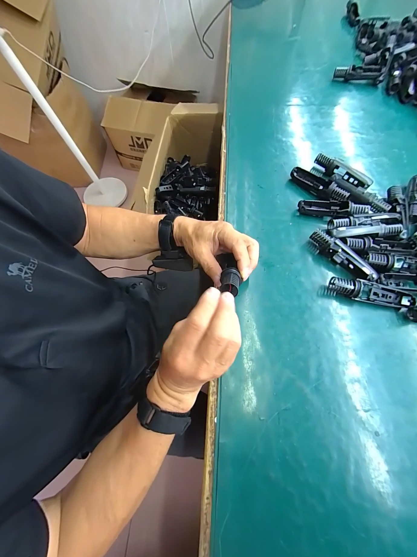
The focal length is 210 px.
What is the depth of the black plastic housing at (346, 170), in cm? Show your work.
Opposite edges: (314, 161), (372, 182)
Real size ≈ 13.0 cm
Size in pixels = sqrt((372 - 314)^2 + (182 - 161)^2) = 62 px
Distance from the camera = focal length * real size / size in pixels = 210 * 13.0 / 62 = 44.0 cm
